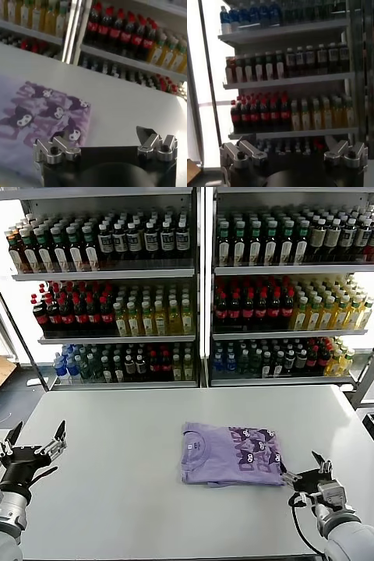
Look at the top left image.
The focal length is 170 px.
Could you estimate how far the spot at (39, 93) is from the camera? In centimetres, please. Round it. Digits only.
36
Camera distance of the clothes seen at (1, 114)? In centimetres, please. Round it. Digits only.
29
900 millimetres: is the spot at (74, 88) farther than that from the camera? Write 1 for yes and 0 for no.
0
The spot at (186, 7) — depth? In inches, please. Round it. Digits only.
37
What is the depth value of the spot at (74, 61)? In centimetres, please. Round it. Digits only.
109
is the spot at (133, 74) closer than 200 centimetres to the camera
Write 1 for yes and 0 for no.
1
